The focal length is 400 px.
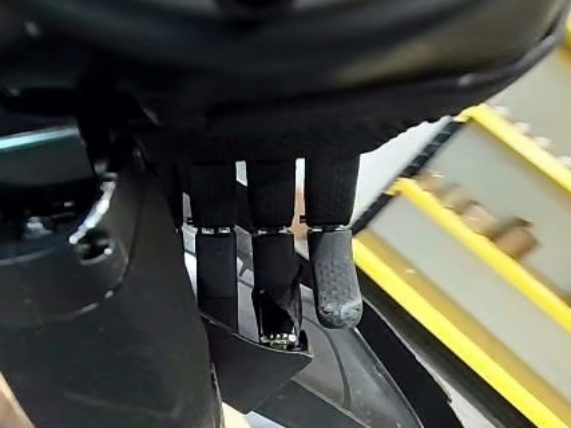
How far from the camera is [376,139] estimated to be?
3.30 inches

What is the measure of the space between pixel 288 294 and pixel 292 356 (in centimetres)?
2.1

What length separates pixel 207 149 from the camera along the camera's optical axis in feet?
0.27

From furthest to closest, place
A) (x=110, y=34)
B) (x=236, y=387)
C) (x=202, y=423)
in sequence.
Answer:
(x=236, y=387) > (x=202, y=423) > (x=110, y=34)

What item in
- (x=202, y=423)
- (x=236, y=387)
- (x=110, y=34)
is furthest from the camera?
(x=236, y=387)

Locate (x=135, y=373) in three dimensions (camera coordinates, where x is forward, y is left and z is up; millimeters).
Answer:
(64, 26, -27)

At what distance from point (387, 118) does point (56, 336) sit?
0.204ft

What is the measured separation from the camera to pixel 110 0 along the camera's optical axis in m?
0.04

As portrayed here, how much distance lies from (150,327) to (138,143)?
0.03 m

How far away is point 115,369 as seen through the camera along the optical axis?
0.204 ft

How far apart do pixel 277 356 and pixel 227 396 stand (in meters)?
0.02

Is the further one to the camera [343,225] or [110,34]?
[343,225]

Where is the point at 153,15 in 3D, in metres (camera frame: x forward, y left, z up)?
(0.047, 0.015, 0.022)

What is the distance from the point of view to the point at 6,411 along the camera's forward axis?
384 mm

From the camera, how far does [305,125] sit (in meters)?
0.07

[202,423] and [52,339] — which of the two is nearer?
[52,339]

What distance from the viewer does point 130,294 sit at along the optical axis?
0.06m

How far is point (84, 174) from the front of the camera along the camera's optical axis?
2.21 inches

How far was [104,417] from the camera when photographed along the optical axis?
0.220 feet

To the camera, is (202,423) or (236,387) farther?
(236,387)

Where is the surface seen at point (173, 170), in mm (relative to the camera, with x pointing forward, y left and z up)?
(120, 34, 13)

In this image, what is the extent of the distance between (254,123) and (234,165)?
68mm

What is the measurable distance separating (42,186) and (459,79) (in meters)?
0.06
